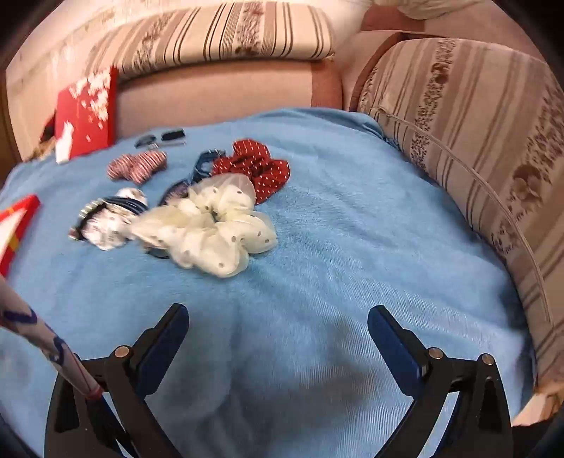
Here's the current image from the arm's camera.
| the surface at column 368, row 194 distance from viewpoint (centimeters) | 26 |
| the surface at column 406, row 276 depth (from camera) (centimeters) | 17 |
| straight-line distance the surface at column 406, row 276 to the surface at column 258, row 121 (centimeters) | 45 |
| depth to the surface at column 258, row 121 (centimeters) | 44 |
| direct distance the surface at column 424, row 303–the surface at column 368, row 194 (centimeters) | 16 |
